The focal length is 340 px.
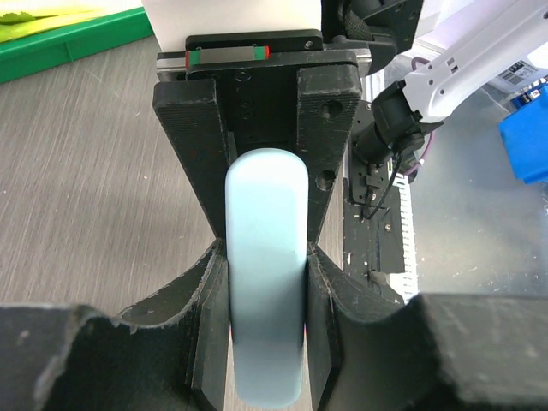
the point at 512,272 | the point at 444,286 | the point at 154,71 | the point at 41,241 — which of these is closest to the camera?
the point at 41,241

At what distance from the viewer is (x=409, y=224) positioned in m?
0.552

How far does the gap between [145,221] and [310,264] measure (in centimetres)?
35.3

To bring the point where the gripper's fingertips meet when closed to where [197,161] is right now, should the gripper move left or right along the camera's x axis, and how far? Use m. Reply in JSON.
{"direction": "left", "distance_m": 0.027}

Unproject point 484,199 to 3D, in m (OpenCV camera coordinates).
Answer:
(0.394, -0.014, 0.628)

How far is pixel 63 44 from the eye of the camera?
16.43 inches

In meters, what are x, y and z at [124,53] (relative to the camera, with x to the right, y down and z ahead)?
(-0.219, -0.225, 0.487)

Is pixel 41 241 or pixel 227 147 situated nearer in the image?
pixel 227 147

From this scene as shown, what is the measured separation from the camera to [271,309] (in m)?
0.124

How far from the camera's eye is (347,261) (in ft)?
1.623

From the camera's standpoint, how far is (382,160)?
53.1 cm

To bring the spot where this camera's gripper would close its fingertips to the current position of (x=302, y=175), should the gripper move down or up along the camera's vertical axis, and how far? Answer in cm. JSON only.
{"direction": "up", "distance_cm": 2.9}

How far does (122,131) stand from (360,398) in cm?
46.5

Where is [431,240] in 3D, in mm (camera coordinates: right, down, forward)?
(260, 55, 557)

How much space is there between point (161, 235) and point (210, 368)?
35.6cm

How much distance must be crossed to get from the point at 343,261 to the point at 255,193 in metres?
0.406

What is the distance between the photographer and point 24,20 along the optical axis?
0.377 metres

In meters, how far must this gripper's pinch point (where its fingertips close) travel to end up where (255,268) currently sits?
0.031

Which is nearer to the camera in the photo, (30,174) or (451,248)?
(30,174)

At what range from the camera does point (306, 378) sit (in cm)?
42.2

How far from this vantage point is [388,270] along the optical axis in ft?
1.671

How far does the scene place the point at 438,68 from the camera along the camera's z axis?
389 mm

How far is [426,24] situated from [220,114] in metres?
0.176

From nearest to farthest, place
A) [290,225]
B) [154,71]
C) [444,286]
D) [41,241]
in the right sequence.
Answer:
1. [290,225]
2. [41,241]
3. [154,71]
4. [444,286]

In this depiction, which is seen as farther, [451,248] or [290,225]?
[451,248]

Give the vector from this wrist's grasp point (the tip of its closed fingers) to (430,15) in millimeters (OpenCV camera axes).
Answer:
(101, -138, 59)

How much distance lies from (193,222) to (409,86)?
328 millimetres
